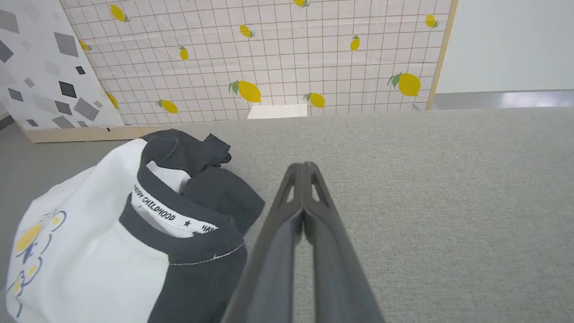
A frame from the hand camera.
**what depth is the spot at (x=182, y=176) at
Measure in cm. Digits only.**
23.6

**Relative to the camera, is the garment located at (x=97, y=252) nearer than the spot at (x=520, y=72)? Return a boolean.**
true

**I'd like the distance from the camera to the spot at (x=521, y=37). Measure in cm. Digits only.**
87.5

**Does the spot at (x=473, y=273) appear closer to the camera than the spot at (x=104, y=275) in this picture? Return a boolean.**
false

